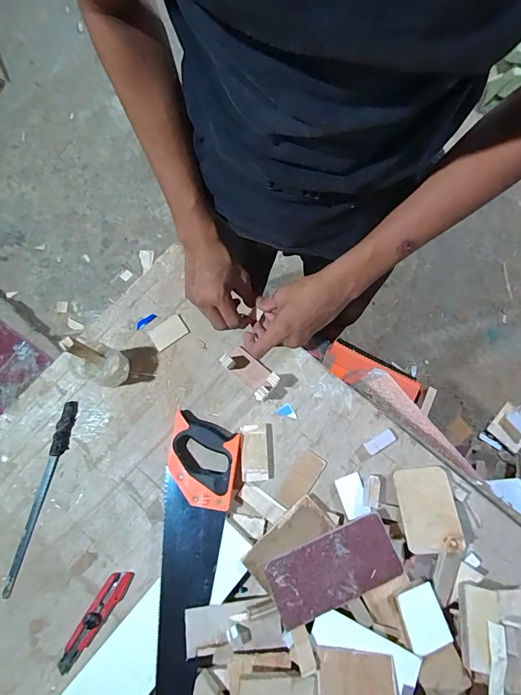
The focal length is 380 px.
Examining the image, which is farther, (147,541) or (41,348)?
(41,348)

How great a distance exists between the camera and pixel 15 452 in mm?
650

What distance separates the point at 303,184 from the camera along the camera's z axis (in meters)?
0.378

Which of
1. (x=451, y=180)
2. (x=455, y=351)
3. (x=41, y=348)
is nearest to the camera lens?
(x=451, y=180)

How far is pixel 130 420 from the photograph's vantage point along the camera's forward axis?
0.664 m

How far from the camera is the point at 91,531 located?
2.058 feet

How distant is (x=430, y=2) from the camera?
0.679 feet

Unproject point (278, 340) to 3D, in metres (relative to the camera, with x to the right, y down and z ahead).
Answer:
(0.022, -0.008, 0.469)

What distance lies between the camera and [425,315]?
144.3cm

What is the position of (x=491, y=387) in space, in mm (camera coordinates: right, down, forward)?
(836, 146, 1380)

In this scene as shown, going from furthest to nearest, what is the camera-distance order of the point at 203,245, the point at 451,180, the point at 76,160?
1. the point at 76,160
2. the point at 203,245
3. the point at 451,180

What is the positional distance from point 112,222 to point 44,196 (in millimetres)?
295

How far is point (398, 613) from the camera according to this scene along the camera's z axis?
0.547 metres

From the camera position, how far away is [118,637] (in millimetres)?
586

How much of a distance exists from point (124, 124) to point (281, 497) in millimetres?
1652

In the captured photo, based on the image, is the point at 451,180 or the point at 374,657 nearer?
the point at 451,180

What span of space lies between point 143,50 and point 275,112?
0.639ft

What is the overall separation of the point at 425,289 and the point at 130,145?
1.325 metres

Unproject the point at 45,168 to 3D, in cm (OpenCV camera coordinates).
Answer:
(-86.9, -72.0, 153.6)

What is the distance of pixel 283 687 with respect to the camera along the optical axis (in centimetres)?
53.0

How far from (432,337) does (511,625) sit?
1.016 meters

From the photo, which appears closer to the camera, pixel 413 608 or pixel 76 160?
pixel 413 608

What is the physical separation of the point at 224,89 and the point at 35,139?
165.3 centimetres
